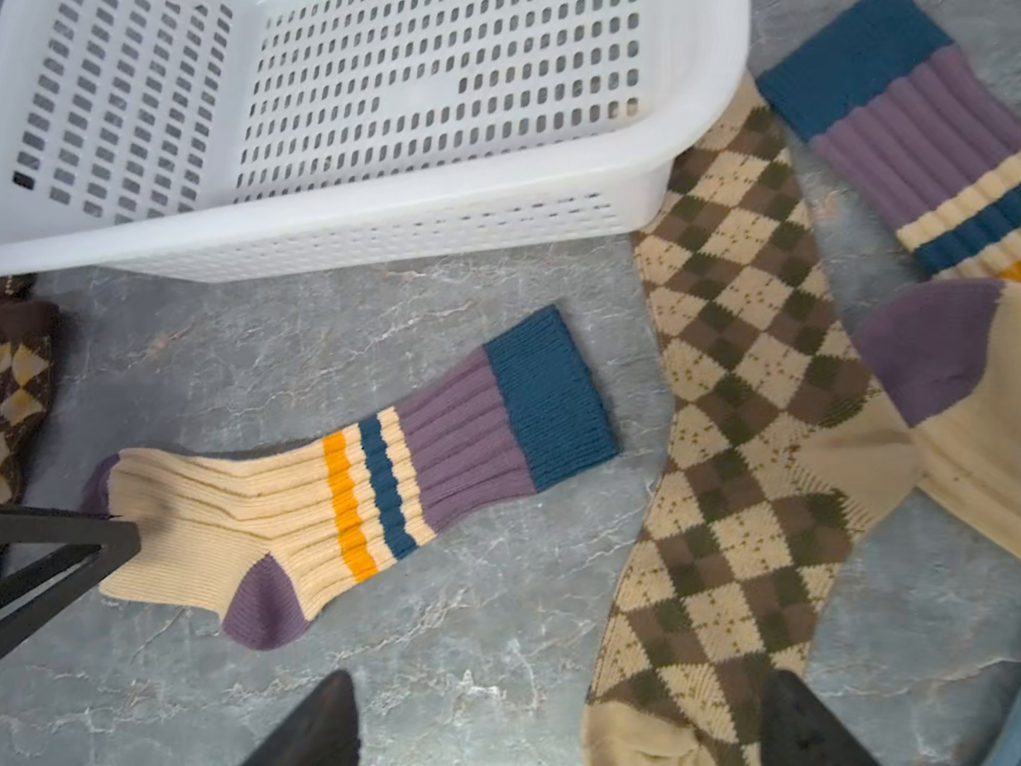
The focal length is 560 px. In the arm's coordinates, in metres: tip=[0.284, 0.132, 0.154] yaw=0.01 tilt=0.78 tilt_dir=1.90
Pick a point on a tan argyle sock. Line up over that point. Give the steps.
Tan argyle sock: at (790, 454)
Spot straight below the gripper: (659, 623)
Offset right in the picture ≈ 0.055 m
Offset up in the picture ≈ 0.060 m
Picture right, in the arm's axes = (cos(yaw), sin(yaw)) = (cos(0.01), sin(0.01)) = (1.000, 0.010)
Picture up, in the arm's axes = (-sin(yaw), cos(yaw)) = (-0.010, 1.000)
Move = offset right * picture right + offset up * picture up = 0.055 * (1.000, 0.010) + 0.060 * (-0.010, 1.000) = (0.054, 0.061) m
Goal = tip + move = (0.284, 0.132) + (0.054, 0.061) = (0.338, 0.193) m
Distance to move = sqrt(0.054^2 + 0.061^2) = 0.081 m
Already lined up (within 0.02 m)? 0.081 >= 0.02, so no
